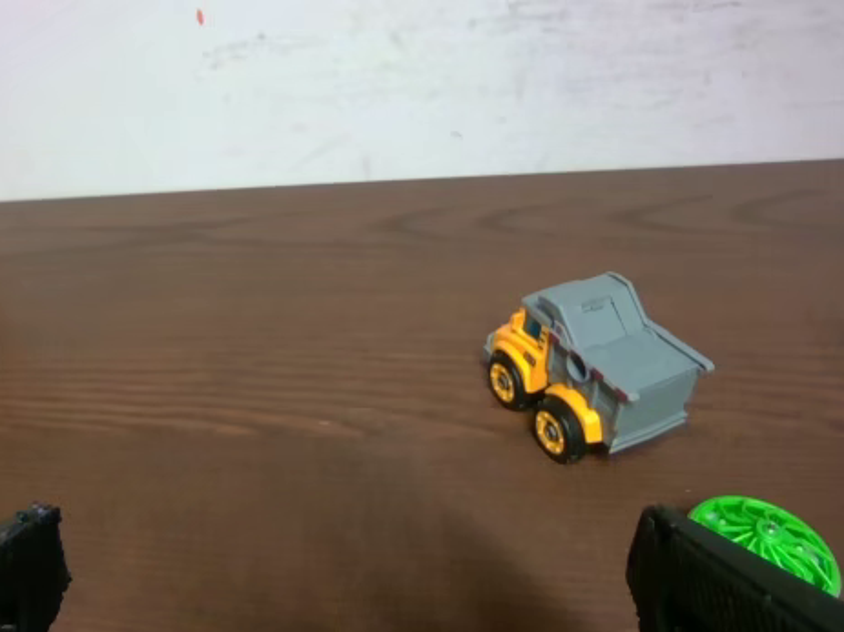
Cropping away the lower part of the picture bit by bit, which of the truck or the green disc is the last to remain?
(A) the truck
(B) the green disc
(A) the truck
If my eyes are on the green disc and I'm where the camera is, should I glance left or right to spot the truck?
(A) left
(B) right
(A) left
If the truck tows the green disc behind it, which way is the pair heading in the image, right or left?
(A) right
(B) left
(B) left
